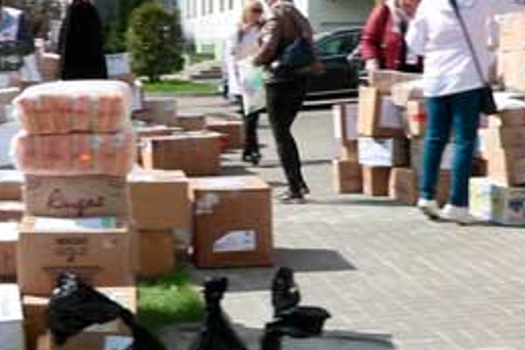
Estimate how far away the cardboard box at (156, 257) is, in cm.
730.1
